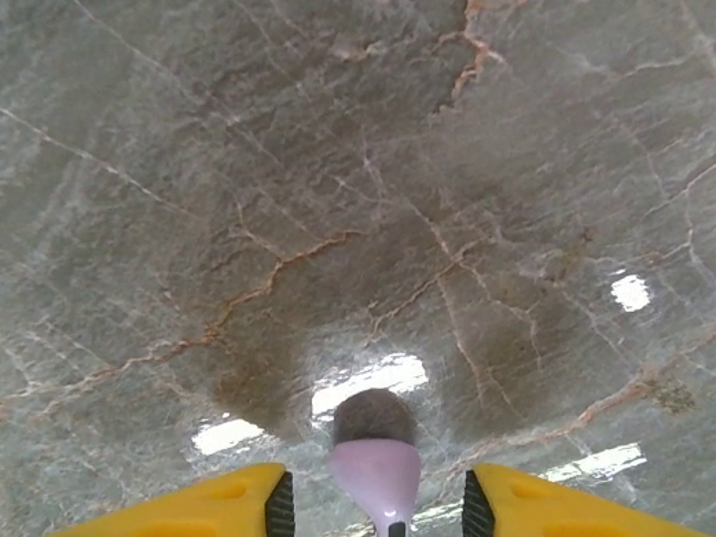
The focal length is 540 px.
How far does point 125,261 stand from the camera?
0.288 feet

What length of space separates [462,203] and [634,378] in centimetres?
4.7

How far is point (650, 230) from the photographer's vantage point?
8.4 cm

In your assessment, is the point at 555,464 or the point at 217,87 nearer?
the point at 217,87

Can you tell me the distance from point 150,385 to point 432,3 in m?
0.078

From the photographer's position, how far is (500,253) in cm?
8.6

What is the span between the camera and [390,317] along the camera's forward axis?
3.57 inches

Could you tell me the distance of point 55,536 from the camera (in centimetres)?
6.6

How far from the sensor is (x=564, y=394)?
9.6 cm

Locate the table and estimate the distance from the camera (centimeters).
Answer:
(344, 166), 8.1 centimeters

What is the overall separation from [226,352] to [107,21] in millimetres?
53

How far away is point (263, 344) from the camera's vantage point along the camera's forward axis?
93 millimetres

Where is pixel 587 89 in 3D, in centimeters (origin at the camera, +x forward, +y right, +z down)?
(7.6, 3.3, -2.6)

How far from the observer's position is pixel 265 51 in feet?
0.246

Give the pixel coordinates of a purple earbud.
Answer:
(375, 482)

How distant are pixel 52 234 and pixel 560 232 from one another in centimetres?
8.0

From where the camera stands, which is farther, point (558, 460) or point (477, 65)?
point (558, 460)

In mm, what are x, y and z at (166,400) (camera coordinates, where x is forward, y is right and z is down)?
(98, -35, 24)
